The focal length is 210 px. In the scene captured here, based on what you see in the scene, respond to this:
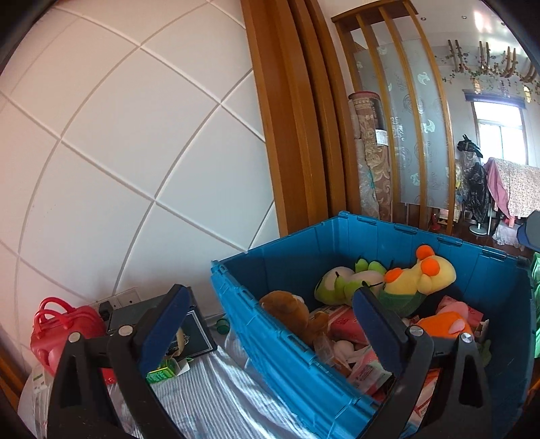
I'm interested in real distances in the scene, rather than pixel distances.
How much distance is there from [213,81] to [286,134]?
1.127 feet

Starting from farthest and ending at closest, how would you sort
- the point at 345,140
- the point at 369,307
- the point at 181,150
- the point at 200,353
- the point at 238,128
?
the point at 345,140 > the point at 238,128 > the point at 181,150 > the point at 200,353 > the point at 369,307

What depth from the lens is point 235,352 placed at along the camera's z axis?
0.500 m

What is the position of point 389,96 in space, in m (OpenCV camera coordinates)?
(0.798, -0.861, 0.984)

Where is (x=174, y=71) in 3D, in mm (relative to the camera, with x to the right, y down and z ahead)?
(-326, -544, 514)

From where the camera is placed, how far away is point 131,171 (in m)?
0.524

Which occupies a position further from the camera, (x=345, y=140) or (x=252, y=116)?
(x=345, y=140)

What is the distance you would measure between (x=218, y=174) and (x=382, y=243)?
1.854 feet

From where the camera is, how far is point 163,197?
60.3cm

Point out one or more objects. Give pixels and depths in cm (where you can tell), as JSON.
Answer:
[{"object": "green frog", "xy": [341, 284]}, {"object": "striped cloth", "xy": [216, 385], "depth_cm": 39.6}]

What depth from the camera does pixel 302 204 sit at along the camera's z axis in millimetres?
809

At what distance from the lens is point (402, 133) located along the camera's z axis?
40.51 inches

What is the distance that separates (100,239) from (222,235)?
443 mm

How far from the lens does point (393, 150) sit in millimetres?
1082

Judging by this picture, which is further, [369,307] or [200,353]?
[200,353]

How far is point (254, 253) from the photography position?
459 millimetres

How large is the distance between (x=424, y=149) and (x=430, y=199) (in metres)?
0.324

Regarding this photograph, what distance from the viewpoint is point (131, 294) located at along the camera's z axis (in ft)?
1.854
